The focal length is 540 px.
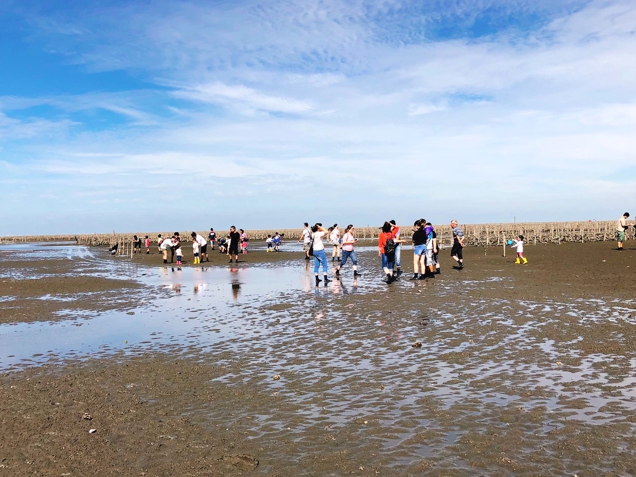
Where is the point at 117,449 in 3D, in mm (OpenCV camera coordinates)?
(-2156, 2269, 5740)

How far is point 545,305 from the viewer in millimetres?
14461

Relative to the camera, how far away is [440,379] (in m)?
7.98

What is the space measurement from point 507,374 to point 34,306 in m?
15.1

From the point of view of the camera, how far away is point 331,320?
13111mm

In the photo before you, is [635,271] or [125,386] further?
[635,271]

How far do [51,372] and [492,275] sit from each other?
719 inches

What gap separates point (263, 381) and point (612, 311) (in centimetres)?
936

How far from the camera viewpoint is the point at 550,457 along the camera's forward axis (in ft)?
17.2

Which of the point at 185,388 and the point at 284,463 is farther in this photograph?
the point at 185,388

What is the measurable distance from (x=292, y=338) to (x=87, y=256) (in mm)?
43338

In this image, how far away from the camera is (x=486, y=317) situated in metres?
12.9

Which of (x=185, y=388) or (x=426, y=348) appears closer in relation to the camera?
(x=185, y=388)

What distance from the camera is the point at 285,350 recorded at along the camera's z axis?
10254 mm

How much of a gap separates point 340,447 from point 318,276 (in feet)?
50.0

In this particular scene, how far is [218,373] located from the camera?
8771mm

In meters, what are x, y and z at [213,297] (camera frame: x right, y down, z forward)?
(-3.56, 2.02, 18.30)

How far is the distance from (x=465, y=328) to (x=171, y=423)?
7.19 m

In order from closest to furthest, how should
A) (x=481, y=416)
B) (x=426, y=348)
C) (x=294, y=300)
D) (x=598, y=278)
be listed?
1. (x=481, y=416)
2. (x=426, y=348)
3. (x=294, y=300)
4. (x=598, y=278)

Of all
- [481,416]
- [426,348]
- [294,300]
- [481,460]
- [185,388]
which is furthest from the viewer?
[294,300]

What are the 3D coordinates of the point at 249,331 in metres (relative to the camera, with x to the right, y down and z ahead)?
(-1.55, 2.11, 12.16)

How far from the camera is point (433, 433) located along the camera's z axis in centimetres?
594

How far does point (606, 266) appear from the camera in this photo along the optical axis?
24.6 m
